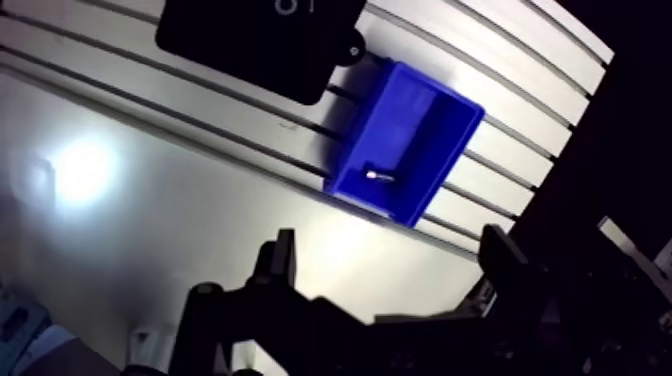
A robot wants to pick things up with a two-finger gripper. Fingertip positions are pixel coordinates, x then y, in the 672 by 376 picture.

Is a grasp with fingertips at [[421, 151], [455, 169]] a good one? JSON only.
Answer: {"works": true}

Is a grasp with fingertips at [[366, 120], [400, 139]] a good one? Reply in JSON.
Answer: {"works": false, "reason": "too_narrow"}

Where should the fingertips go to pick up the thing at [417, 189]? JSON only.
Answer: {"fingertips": [[342, 115], [378, 132]]}

